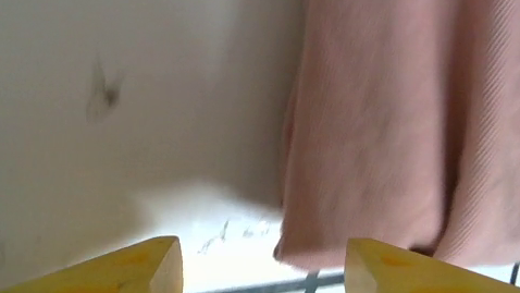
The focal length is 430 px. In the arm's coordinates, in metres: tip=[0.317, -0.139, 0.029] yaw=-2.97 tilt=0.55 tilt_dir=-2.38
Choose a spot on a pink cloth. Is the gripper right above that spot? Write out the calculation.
Pink cloth: pixel (446, 126)
Where the gripper would land: (227, 222)
Offset right in the image ~ 0.060 m
Offset up in the image ~ 0.023 m
Image right, in the arm's axes = (cos(yaw), sin(yaw)) = (cos(-2.97), sin(-2.97)) = (-0.985, -0.171)
Image up, in the arm's axes = (-sin(yaw), cos(yaw)) = (0.171, -0.985)
Move = offset right * image right + offset up * image up = 0.060 * (-0.985, -0.171) + 0.023 * (0.171, -0.985) = (-0.055, -0.033) m
Target = tip + move = (0.317, -0.139) + (-0.055, -0.033) = (0.262, -0.172) m
Distance to move = sqrt((-0.055)**2 + (-0.033)**2) = 0.064 m
Lined up (within 0.02 m)? 0.064 >= 0.02, so no
